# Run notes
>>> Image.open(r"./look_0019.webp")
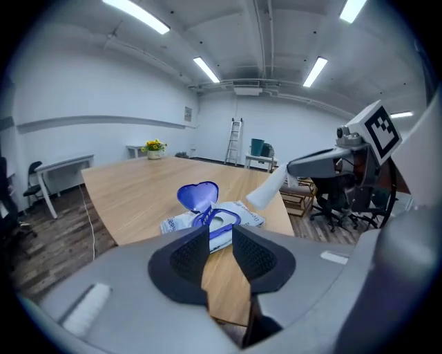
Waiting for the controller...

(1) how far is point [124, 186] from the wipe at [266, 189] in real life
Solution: Just about 19 inches.
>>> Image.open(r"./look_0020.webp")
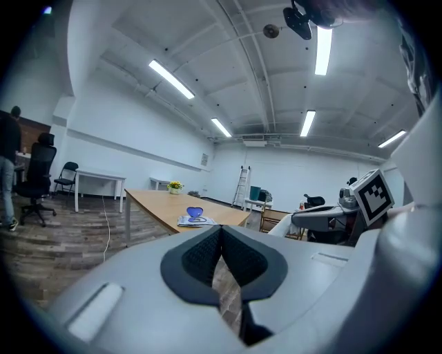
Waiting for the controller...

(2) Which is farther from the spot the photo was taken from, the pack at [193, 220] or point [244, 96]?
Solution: Point [244, 96] sits farther back.
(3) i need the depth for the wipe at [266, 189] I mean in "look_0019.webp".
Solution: It's roughly 6 inches from the lens.
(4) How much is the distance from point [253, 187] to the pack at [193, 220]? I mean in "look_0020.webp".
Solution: Just about 66 inches.
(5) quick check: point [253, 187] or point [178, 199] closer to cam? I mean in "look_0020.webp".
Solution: That would be point [178, 199].
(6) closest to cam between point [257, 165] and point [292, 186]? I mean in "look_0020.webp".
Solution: It looks like point [292, 186] is nearer.
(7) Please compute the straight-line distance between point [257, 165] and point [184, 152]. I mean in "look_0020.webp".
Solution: 121 inches
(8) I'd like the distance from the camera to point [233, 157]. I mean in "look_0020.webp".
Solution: Roughly 194 inches.
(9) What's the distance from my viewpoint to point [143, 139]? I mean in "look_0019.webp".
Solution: About 97 inches from the camera.
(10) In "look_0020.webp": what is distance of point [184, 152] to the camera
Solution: Depth: 152 inches.
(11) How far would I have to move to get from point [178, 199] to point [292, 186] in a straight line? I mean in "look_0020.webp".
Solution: My estimate is 159 inches.
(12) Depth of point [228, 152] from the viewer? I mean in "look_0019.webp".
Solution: Maybe 158 inches.
